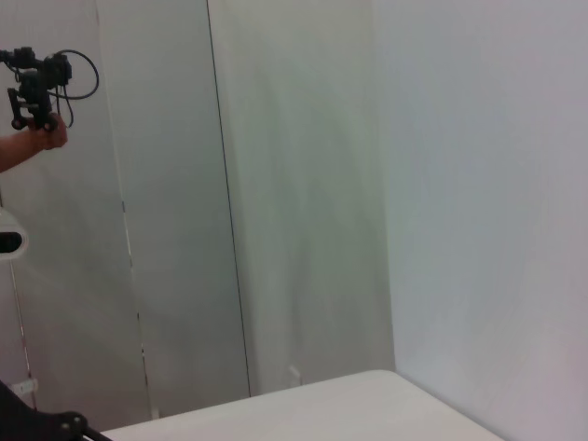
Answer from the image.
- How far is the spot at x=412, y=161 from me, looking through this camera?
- 71.1 cm
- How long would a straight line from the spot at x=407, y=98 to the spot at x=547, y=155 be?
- 23.3 cm
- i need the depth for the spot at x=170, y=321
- 184.2 cm
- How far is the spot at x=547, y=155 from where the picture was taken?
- 51.6 cm
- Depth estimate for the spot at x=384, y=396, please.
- 72.3 cm
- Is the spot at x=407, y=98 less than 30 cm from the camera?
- No
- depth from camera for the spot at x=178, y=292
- 182.9 cm
